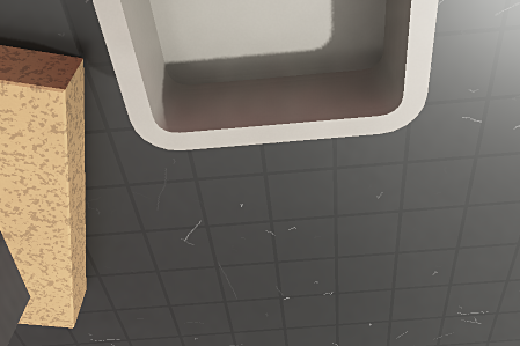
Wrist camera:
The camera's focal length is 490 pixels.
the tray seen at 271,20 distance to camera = 18.0 cm.
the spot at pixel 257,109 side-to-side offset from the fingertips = 0.7 cm left.
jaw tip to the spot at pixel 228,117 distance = 8.2 cm.
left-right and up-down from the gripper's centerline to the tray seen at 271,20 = 0.2 cm left, 0.9 cm up.
